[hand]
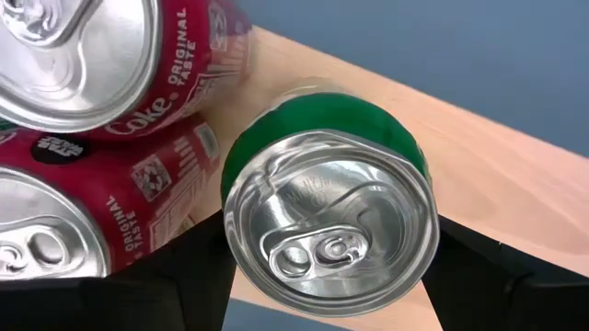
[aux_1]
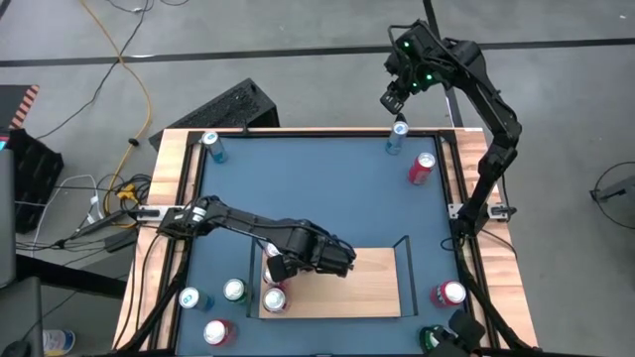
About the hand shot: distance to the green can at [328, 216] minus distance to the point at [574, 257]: -15.4 cm
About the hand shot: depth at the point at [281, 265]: 7.9 cm
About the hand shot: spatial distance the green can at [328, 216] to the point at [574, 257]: 26.4 cm
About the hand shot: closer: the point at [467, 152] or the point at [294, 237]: the point at [294, 237]
